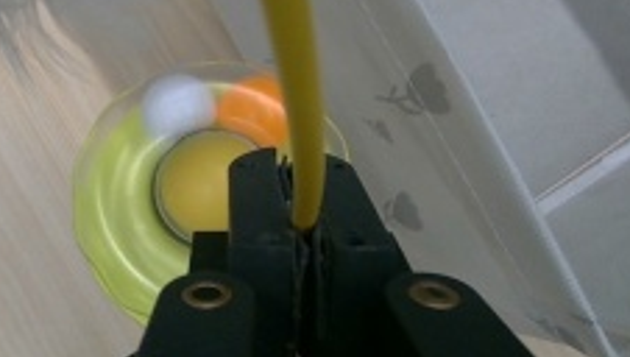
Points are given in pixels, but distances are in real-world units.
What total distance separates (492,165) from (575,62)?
272 millimetres

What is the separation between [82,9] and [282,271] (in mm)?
333

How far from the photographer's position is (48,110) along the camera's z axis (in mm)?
350

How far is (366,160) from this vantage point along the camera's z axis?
28.1cm

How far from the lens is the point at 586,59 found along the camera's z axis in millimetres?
438

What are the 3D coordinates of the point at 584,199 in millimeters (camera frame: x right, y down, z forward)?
(166, 13, 406)

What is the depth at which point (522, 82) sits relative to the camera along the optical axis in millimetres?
426

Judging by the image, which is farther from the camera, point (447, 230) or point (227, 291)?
point (447, 230)

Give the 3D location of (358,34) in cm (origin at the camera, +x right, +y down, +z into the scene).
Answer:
(1.5, -5.4, 23.0)

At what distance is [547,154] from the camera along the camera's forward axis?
0.425 m

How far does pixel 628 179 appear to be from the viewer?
1.319 feet

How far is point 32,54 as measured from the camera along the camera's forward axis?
35.0cm

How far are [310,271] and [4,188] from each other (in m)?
0.312

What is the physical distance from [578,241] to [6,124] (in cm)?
33.4

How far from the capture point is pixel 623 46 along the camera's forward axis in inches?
17.53

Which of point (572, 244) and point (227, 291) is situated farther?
point (572, 244)

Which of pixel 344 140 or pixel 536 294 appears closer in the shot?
pixel 536 294

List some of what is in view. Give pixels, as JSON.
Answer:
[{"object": "thin yellow rod", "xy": [277, 6]}]
